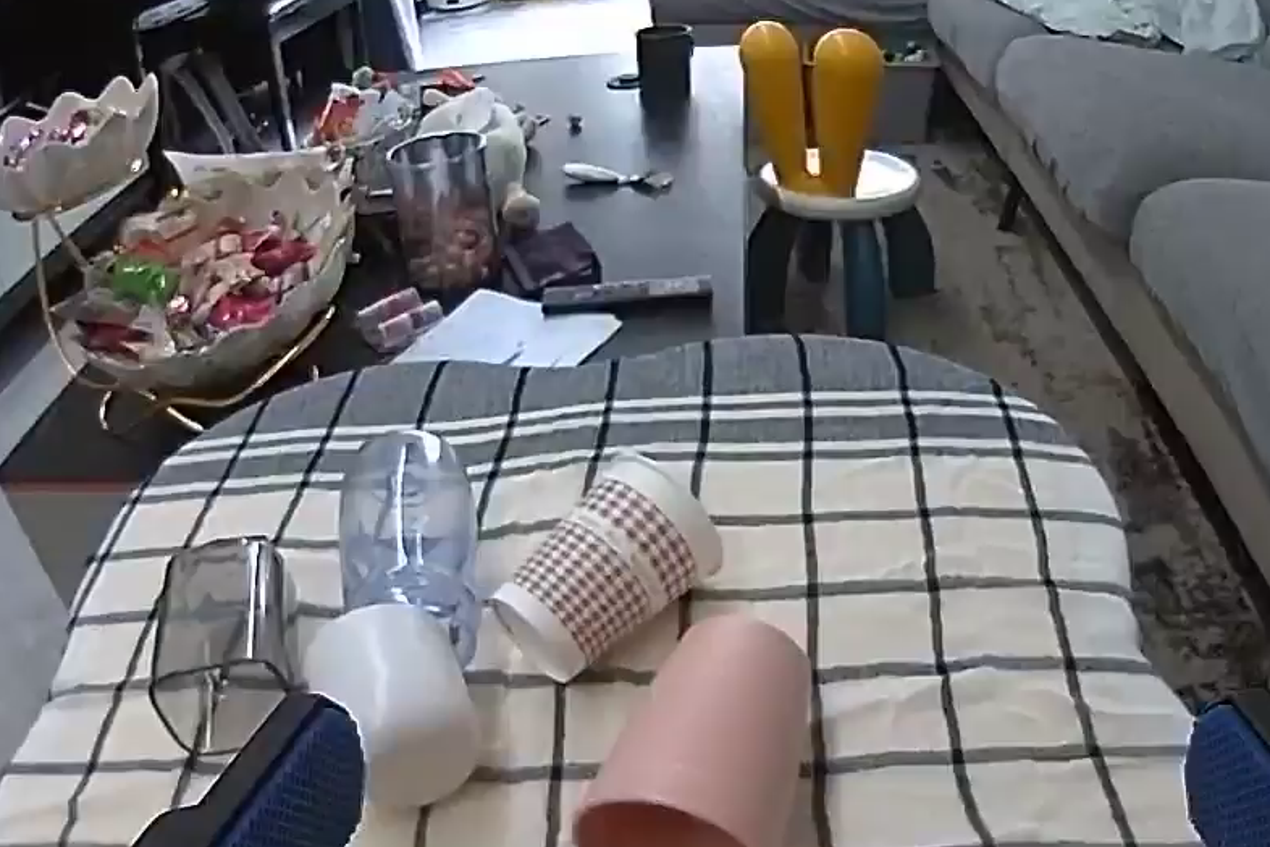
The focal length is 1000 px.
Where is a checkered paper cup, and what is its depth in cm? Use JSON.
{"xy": [639, 542], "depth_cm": 43.7}
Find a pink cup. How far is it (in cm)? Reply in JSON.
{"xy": [719, 716], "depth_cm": 34.7}
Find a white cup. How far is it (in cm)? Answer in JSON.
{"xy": [386, 665], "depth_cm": 36.9}
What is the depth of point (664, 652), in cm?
45.6
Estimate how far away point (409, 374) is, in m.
0.653
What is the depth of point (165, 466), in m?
0.572
